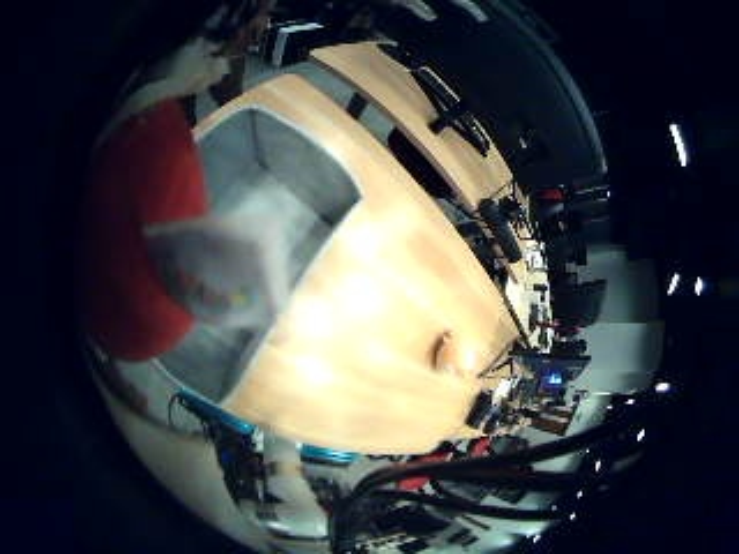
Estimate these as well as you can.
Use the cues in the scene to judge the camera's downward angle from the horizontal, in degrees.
66
